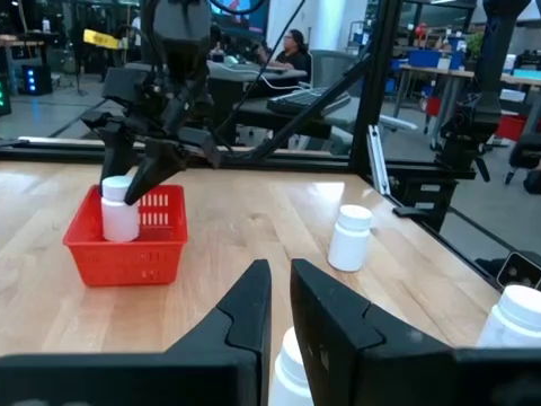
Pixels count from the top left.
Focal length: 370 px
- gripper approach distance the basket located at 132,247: 8.3 inches
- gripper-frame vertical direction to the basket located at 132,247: down
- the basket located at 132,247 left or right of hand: left
